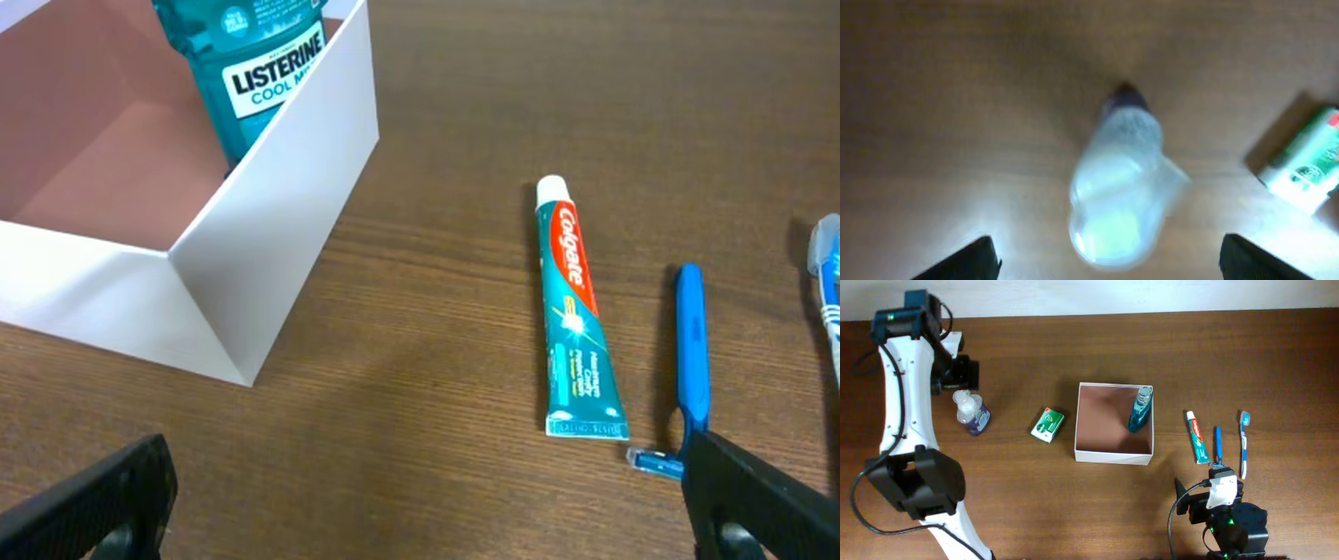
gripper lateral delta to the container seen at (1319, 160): 182 millimeters to the right.
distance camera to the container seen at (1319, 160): 240 millimeters.
